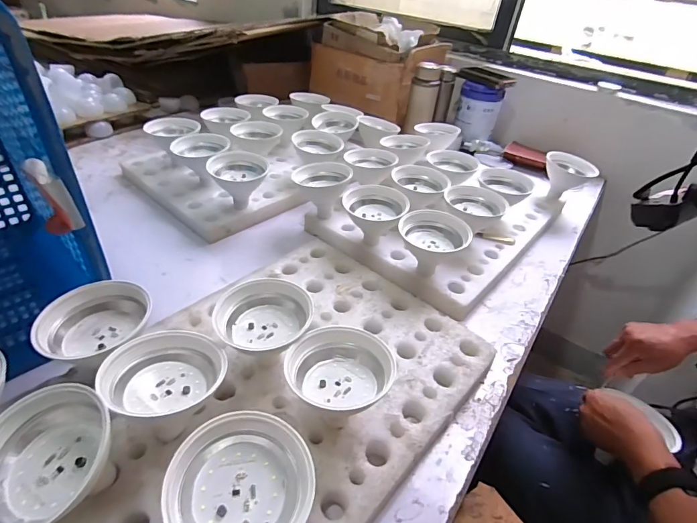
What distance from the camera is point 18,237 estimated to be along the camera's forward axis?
686 millimetres

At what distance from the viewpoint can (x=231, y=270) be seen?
70.0 cm

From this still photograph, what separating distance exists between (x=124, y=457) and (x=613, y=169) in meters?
1.33

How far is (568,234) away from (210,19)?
1796mm

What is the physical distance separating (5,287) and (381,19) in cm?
124.4

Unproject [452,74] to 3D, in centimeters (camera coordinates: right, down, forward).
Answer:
(29.3, -53.0, 111.3)

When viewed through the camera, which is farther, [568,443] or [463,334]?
[568,443]

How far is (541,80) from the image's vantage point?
3.759 feet

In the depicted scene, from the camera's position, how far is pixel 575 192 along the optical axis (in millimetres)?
1065

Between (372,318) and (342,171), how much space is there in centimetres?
30.8

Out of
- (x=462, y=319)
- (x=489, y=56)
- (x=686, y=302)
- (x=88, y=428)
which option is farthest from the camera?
(x=489, y=56)

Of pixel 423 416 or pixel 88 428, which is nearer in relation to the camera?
pixel 88 428

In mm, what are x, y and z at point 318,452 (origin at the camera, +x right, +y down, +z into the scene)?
(-32, 205, 424)

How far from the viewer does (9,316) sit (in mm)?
559

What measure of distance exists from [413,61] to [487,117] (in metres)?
0.27

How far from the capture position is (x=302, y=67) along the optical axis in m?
1.31

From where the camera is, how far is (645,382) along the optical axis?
101.1 centimetres

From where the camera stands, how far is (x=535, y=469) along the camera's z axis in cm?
57.3

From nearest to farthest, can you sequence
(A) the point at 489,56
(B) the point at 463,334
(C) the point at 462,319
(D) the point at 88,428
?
1. (D) the point at 88,428
2. (B) the point at 463,334
3. (C) the point at 462,319
4. (A) the point at 489,56

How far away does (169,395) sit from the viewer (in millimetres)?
404

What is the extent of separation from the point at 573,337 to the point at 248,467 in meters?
1.33

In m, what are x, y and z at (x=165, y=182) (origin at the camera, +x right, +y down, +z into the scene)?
(-0.393, -0.170, 0.844)

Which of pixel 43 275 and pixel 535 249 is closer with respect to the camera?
pixel 43 275
